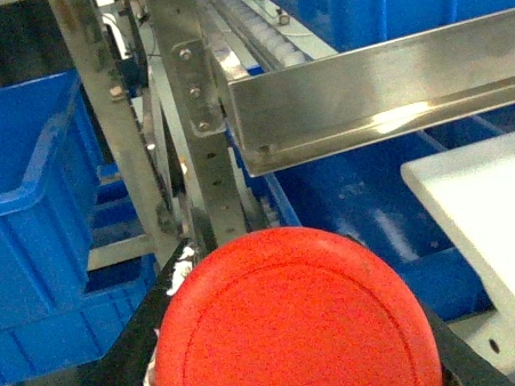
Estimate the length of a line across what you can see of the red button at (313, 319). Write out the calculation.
True size ≈ 3.7 cm
Edge pixels: (163, 319), (427, 319)
Size in the image = 427 − 163 = 264 px
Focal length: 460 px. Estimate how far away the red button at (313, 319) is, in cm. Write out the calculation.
Depth = focal length × true size ÷ size in the image = 460 × 3.7 ÷ 264 = 6.4 cm
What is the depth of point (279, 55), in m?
0.56
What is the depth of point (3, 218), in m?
0.41
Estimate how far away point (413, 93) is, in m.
0.42
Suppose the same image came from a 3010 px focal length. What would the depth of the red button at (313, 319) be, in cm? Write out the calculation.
Depth = focal length × true size ÷ size in the image = 3010 × 3.7 ÷ 264 = 42.2 cm
